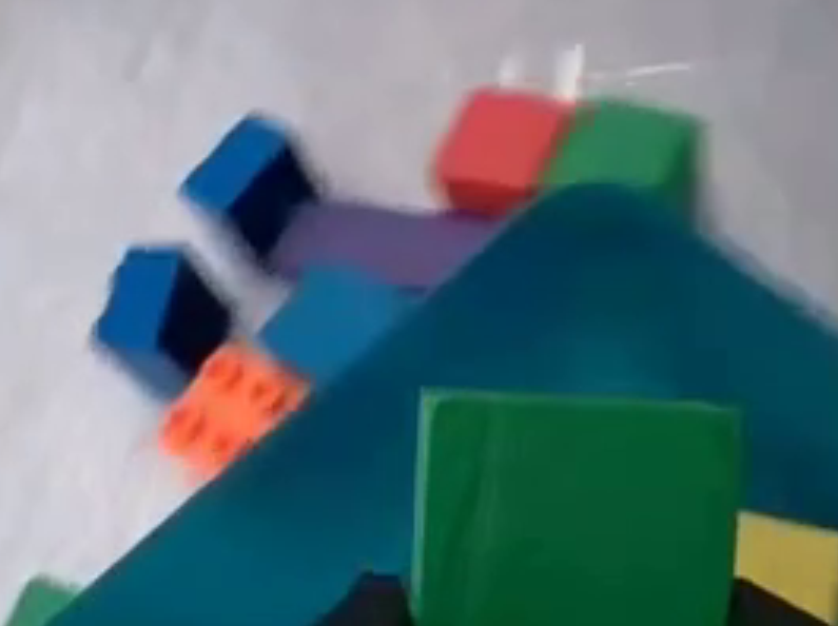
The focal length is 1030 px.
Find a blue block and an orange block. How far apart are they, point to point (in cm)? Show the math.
Blue block: at (166, 320), depth: about 26.9 cm
Orange block: at (245, 390), depth: about 26.0 cm
Gap in the image plane: about 2.9 cm
Depth gap = 26.9 - 26.0 = 0.9 cm
Distance = sqrt(gap in the image plane^2 + depth gap^2) = sqrt(2.9^2 + 0.9^2) = 3.0 cm
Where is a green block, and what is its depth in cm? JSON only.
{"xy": [573, 491], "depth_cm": 9.1}
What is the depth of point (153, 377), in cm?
28.2
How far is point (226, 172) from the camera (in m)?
0.283
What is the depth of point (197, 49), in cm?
36.0
